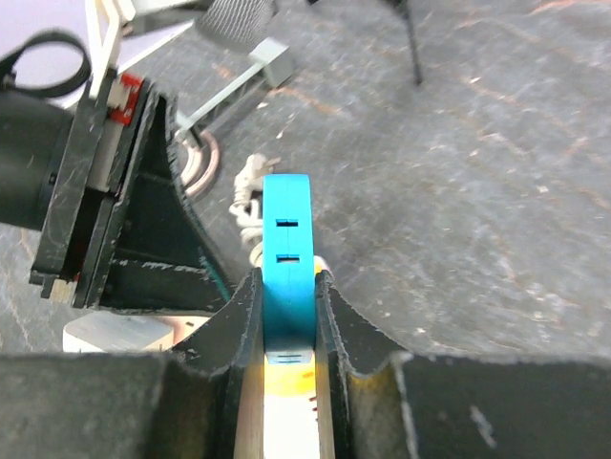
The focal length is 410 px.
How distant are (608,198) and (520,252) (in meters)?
0.076

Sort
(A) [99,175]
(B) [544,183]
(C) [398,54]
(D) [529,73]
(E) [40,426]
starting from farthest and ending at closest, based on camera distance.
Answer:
(C) [398,54], (D) [529,73], (B) [544,183], (A) [99,175], (E) [40,426]

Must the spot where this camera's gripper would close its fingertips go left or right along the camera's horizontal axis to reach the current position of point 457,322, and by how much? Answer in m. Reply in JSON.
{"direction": "right", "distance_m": 0.113}

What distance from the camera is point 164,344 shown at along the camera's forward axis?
286 millimetres

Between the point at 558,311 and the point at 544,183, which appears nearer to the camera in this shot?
the point at 558,311

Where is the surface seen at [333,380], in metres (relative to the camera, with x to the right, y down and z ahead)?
(0.005, 0.025, 0.068)

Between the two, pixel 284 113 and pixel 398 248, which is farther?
pixel 284 113

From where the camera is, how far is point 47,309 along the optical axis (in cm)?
38.7

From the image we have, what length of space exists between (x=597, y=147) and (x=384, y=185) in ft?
0.540

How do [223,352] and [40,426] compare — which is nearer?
[40,426]

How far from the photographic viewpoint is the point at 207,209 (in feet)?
1.278

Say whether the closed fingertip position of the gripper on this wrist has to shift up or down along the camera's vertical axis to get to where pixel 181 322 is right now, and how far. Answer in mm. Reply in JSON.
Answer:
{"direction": "down", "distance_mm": 52}

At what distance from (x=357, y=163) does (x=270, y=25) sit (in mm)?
227

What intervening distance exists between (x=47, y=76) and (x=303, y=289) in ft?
1.904

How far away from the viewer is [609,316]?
27.3 centimetres

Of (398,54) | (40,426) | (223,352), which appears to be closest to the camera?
(40,426)

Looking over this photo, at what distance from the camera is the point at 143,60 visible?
1.679 feet

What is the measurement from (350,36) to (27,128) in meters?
0.363

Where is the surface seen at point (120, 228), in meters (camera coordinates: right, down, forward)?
(-0.080, -0.001, 0.176)

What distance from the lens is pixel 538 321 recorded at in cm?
28.2

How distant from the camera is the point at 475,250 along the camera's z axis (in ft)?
1.025

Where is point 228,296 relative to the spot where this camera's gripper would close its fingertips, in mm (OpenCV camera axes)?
(-36, 19, 70)

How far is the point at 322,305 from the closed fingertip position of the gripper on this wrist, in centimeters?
4.2

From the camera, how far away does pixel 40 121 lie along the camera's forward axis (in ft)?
0.528

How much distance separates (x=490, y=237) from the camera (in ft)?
1.030

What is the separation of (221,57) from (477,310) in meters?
0.384

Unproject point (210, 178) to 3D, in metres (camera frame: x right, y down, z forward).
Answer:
(-0.092, -0.049, 0.396)
